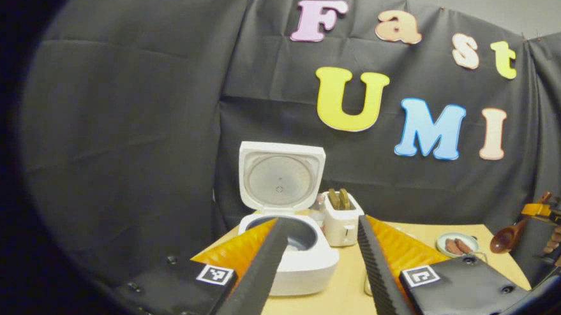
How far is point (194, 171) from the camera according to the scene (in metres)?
1.069

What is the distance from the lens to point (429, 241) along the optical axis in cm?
68.0

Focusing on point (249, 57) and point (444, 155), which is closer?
point (444, 155)

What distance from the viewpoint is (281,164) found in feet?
2.132

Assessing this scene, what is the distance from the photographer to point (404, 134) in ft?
2.902

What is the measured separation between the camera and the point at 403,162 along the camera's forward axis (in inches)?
35.84

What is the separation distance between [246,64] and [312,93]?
475mm

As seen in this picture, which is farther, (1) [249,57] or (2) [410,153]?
(1) [249,57]

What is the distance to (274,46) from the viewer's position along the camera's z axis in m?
1.060

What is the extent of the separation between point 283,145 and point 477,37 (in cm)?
136.6

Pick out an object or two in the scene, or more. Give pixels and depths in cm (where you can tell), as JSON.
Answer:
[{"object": "spoon", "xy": [505, 238]}, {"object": "holder", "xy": [342, 218], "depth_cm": 70.8}]

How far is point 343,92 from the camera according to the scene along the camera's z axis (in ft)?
3.164

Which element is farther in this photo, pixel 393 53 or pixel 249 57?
pixel 249 57

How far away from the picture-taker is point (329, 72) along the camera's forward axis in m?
0.960

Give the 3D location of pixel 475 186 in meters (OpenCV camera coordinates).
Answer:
(1.068, 0.243, 0.751)

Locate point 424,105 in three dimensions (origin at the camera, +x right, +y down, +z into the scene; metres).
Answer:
(0.727, -0.289, 0.815)

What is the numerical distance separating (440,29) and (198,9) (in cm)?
139.7

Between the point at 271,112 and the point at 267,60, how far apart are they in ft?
1.205
